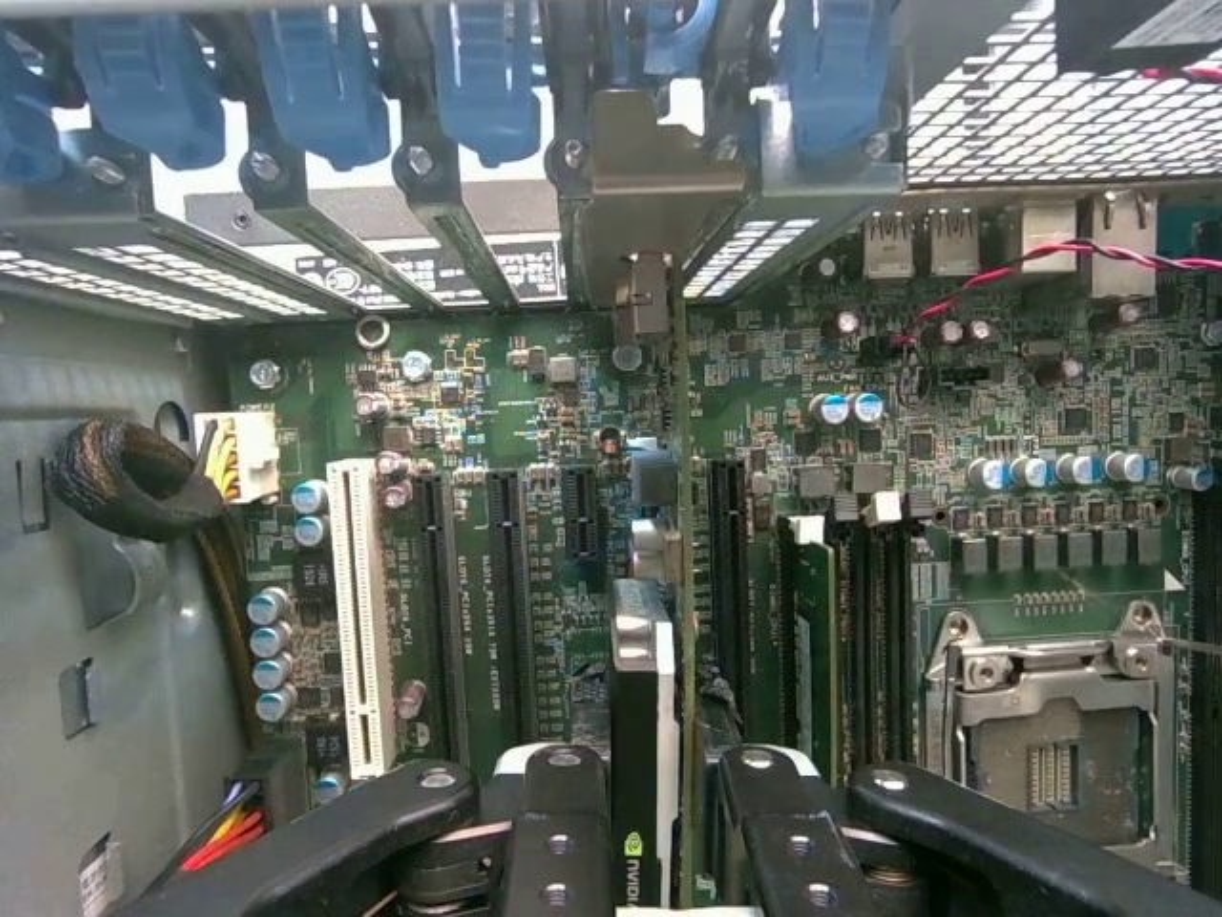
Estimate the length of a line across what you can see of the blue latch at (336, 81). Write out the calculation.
Real size ≈ 1.3 cm
Edge pixels: (271, 99), (376, 71)
Size in pixels = sqrt((376 - 271)^2 + (99 - 71)^2) = 109 px
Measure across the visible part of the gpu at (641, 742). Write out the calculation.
Real size ≈ 1.1 cm
Edge pixels: (611, 742), (678, 742)
Size in pixels = 678 - 611 = 67 px
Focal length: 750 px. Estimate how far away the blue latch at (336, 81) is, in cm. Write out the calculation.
Depth = focal length * real size / size in pixels = 750 * 1.3 / 109 = 8.9 cm
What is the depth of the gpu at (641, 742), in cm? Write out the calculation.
Depth = focal length * real size / size in pixels = 750 * 1.1 / 67 = 12.3 cm
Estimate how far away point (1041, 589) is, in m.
0.22
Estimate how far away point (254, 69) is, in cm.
9.2
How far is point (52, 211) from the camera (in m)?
0.10
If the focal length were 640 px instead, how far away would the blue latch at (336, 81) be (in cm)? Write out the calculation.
Depth = focal length * real size / size in pixels = 640 * 1.3 / 109 = 7.6 cm
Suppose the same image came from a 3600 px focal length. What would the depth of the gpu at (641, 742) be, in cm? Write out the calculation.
Depth = focal length * real size / size in pixels = 3600 * 1.1 / 67 = 59.1 cm
